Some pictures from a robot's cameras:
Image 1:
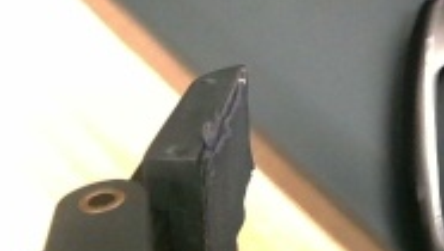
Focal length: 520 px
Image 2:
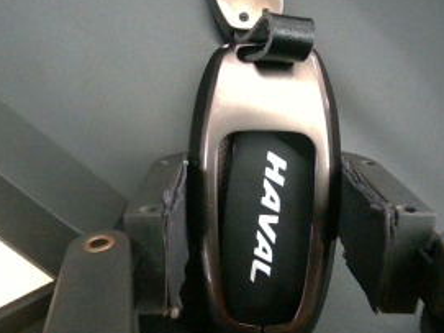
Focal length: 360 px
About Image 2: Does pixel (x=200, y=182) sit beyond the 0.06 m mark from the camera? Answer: Yes.
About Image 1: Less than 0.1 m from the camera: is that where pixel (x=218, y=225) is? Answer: Yes.
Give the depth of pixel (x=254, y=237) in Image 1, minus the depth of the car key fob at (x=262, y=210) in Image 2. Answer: 0.075 m.
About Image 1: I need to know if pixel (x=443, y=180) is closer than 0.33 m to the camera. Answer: Yes.
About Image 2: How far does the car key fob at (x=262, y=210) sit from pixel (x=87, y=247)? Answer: 0.041 m.
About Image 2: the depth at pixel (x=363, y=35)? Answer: 0.117 m.
